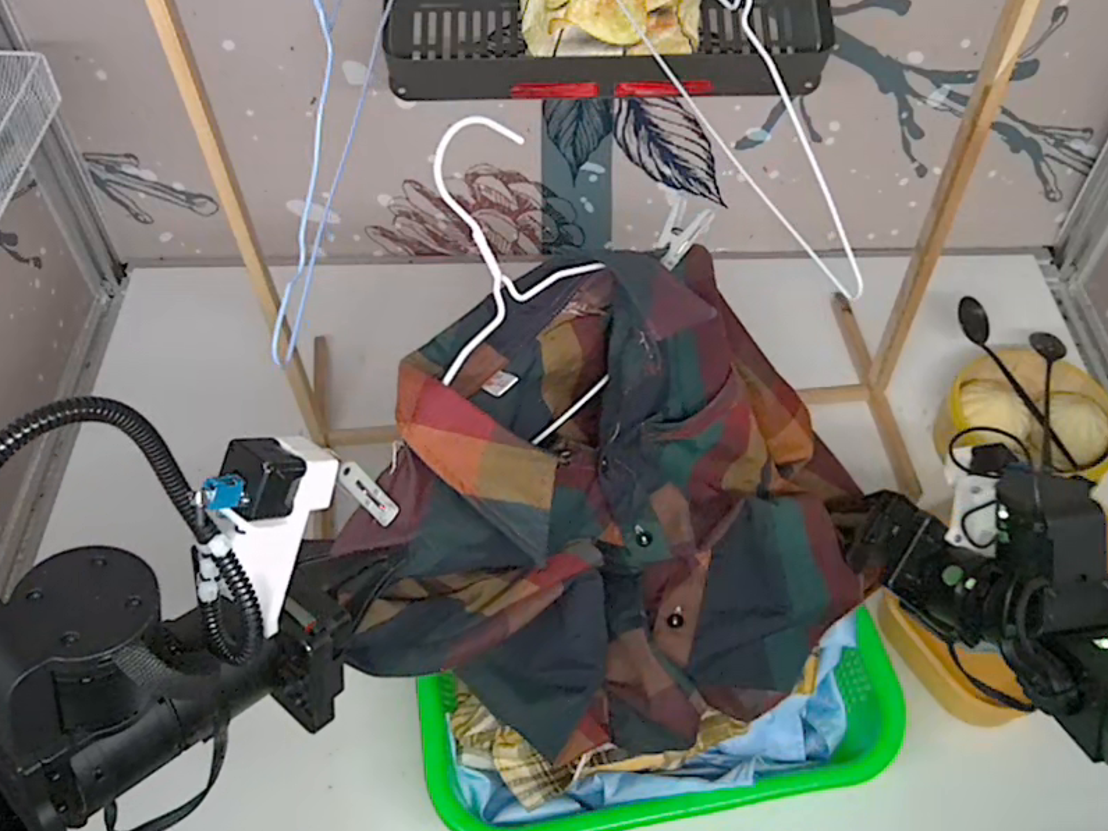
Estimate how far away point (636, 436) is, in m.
0.732
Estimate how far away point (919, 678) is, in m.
0.897
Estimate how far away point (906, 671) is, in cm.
90.6
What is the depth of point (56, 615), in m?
0.404
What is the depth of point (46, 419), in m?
0.384
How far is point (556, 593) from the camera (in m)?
0.686
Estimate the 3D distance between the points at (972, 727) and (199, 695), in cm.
68.1
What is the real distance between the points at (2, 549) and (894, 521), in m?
0.874
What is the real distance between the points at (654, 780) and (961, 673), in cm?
24.0
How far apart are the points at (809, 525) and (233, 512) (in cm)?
45.1
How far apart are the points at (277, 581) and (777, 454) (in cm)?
49.2
